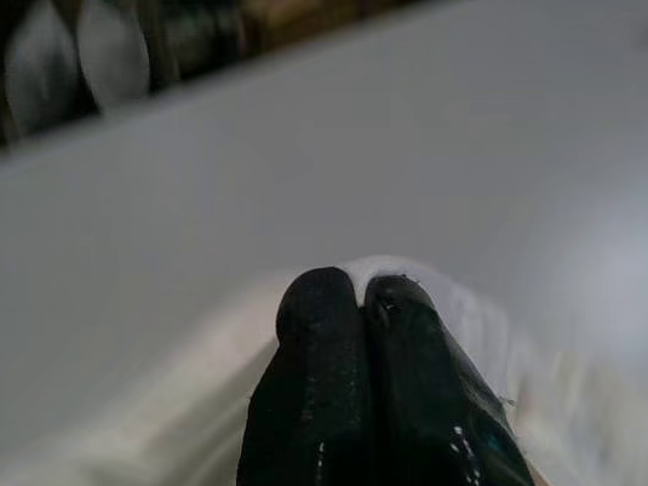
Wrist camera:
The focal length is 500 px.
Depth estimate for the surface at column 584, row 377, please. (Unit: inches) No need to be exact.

Depth: 9 in.

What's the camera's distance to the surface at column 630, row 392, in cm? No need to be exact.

Around 22 cm.

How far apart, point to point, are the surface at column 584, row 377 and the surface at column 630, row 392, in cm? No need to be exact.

Estimated: 2 cm.

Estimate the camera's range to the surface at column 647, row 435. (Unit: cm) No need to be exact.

That's 21 cm.

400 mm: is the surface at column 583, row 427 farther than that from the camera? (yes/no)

No

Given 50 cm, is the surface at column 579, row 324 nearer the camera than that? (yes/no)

Yes

